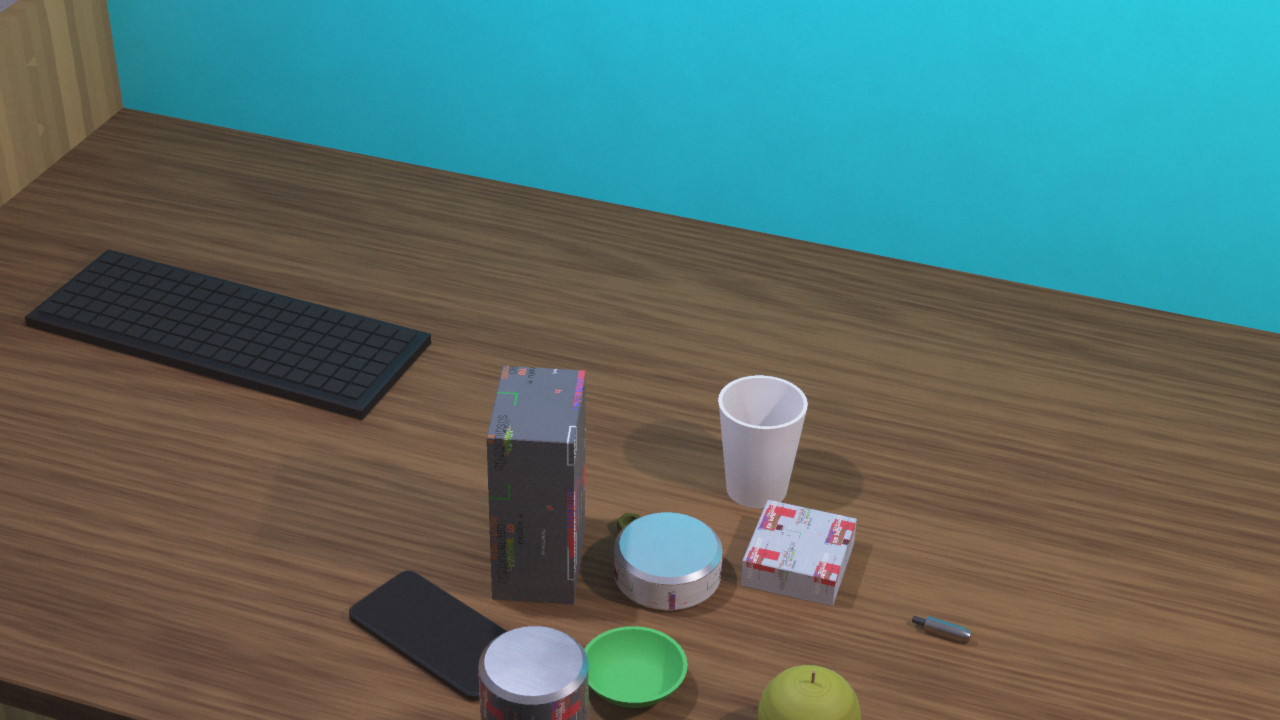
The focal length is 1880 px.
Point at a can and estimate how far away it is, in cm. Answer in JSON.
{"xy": [667, 561], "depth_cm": 146.2}
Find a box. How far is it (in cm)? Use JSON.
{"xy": [799, 552], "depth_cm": 148.5}
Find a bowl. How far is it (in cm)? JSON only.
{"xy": [635, 666], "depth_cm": 141.1}
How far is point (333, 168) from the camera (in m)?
2.019
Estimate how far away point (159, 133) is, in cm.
207.5
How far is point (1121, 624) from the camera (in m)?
1.465
